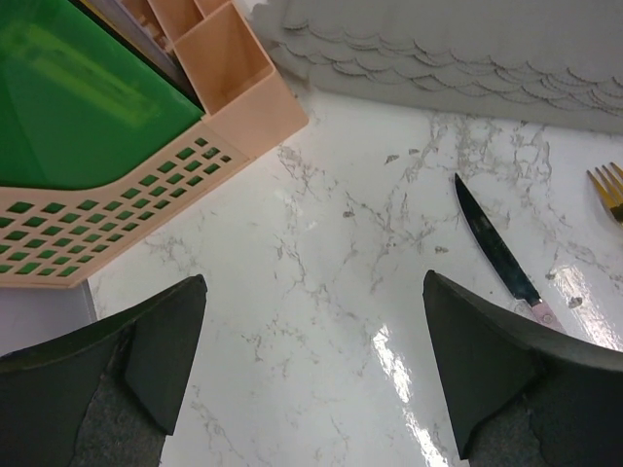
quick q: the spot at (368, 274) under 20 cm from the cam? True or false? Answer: false
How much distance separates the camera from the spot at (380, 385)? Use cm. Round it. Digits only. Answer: 31
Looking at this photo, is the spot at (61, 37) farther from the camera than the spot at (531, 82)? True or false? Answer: false
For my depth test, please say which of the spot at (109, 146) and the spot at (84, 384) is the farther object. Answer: spot at (109, 146)
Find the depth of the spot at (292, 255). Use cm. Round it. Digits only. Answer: 35
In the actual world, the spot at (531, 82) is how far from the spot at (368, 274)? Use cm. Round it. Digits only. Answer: 21
